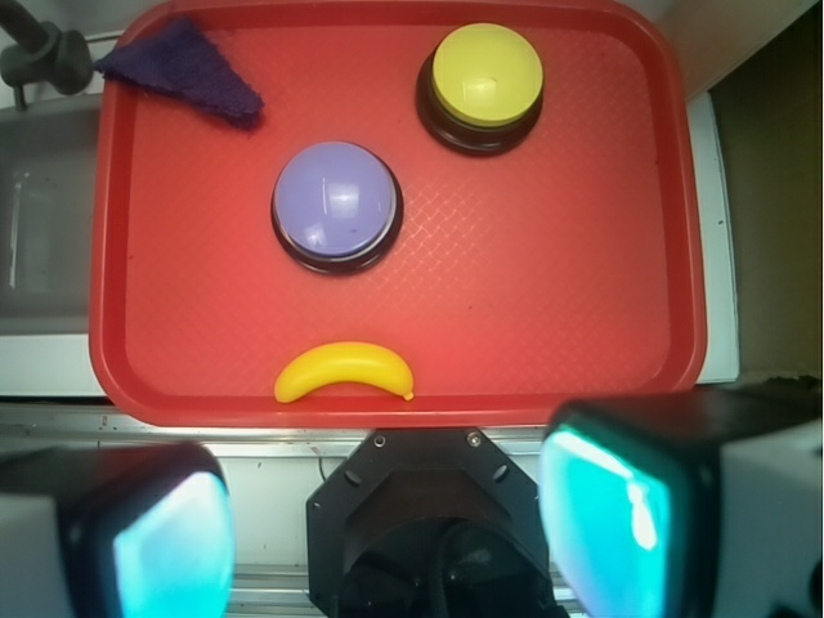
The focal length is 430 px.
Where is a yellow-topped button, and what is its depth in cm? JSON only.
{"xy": [484, 84], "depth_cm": 25.8}
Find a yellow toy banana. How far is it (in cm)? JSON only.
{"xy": [341, 371], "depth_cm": 25.9}
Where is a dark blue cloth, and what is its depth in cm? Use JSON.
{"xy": [180, 68], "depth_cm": 27.4}
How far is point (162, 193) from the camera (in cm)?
28.4
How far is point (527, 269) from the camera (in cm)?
28.5
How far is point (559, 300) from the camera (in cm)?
28.4
